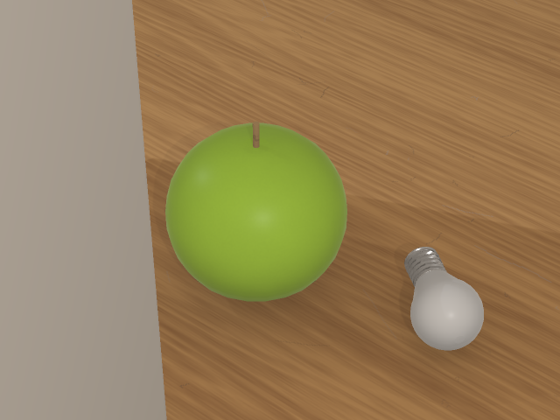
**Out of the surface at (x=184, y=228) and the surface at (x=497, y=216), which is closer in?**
surface at (x=184, y=228)

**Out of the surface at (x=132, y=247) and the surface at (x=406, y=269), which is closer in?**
surface at (x=132, y=247)

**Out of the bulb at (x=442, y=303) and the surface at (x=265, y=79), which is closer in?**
bulb at (x=442, y=303)

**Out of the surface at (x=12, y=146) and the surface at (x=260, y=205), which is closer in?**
surface at (x=12, y=146)

